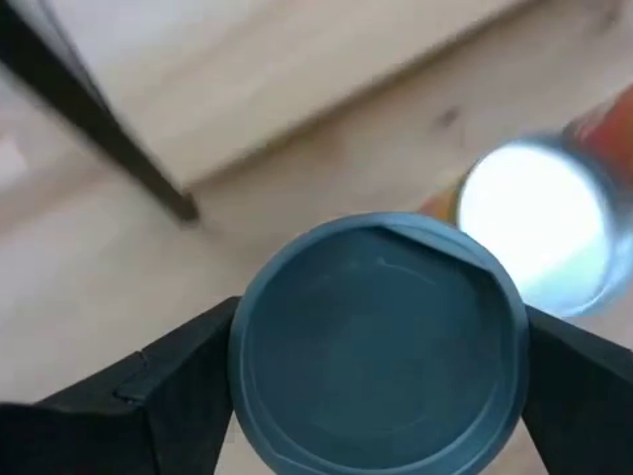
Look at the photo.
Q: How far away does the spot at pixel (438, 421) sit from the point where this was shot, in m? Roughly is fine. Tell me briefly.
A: The estimated depth of the spot at pixel (438, 421) from the camera is 0.09 m.
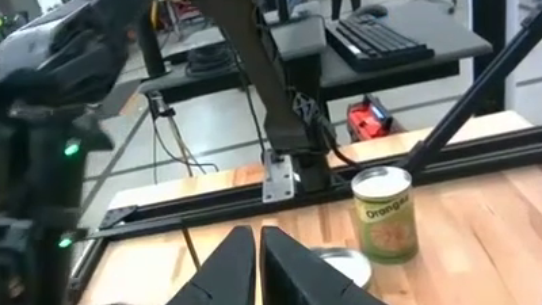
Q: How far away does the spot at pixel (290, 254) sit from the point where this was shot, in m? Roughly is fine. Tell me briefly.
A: The estimated depth of the spot at pixel (290, 254) from the camera is 0.09 m.
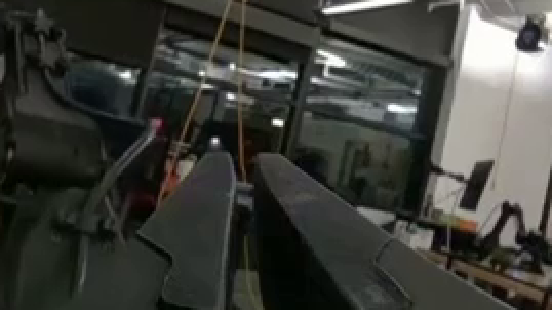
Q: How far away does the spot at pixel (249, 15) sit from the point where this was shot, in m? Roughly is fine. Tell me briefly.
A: The estimated depth of the spot at pixel (249, 15) from the camera is 5.32 m.
